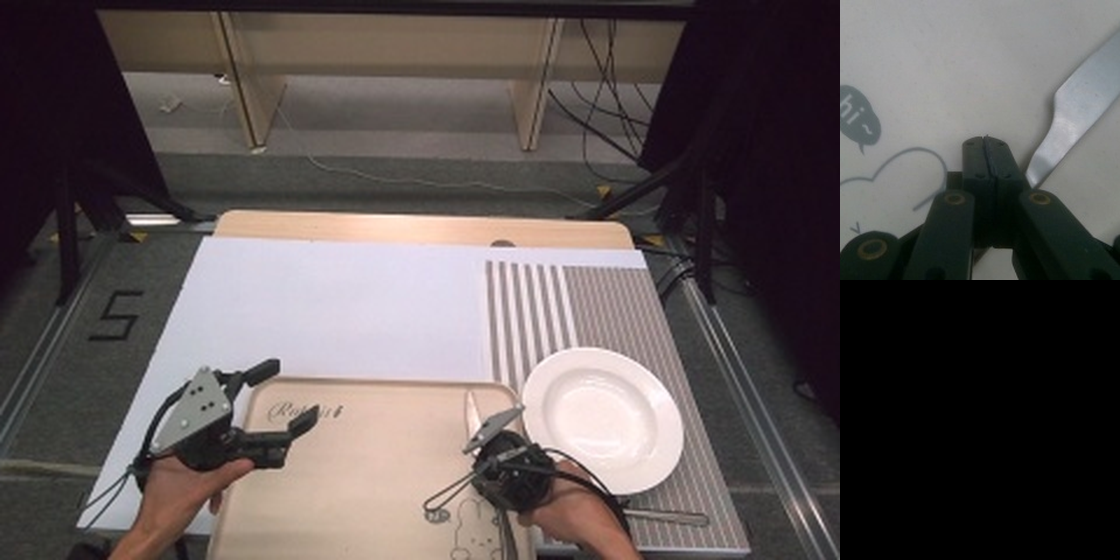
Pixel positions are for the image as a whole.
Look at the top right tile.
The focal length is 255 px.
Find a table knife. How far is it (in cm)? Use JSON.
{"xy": [1111, 76], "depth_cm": 11.4}
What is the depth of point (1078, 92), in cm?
11.4
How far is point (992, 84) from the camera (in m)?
0.117
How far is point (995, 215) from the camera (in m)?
0.076
